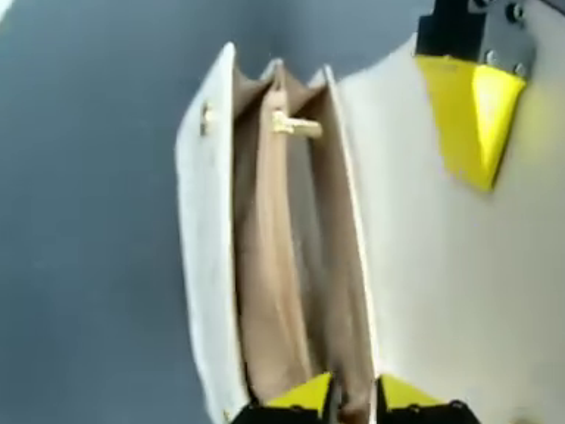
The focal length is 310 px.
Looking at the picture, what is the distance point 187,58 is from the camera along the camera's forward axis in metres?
0.251

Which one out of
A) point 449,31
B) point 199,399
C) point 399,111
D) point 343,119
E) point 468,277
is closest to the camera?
point 449,31

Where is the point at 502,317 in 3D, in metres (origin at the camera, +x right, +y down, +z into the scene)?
(0.067, 0.032, 0.075)

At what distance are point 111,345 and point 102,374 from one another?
26 millimetres

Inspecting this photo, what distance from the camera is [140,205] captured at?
8.68 inches

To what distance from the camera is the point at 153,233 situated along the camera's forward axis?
0.221 metres

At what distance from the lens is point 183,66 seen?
0.248 meters

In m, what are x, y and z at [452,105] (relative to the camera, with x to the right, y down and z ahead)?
(0.045, -0.032, 0.074)

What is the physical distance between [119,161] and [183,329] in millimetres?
136

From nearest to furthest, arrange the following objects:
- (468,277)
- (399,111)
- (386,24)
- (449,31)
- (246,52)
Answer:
1. (449,31)
2. (468,277)
3. (399,111)
4. (246,52)
5. (386,24)

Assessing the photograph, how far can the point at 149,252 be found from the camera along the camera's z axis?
8.55 inches

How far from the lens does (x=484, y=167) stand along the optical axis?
7.5 cm

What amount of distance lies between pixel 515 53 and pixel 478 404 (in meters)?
0.116

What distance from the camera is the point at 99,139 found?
0.712 ft

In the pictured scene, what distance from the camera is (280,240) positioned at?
0.133 meters

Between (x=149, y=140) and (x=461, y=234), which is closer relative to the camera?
(x=461, y=234)

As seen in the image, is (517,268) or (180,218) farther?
(180,218)

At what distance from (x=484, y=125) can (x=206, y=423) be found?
0.259m

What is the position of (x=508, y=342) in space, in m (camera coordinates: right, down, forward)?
(0.068, 0.039, 0.071)

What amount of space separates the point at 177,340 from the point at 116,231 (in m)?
0.091

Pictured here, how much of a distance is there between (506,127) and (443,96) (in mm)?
20

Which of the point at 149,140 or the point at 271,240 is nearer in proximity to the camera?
the point at 271,240

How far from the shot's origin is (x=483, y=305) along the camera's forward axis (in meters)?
0.083
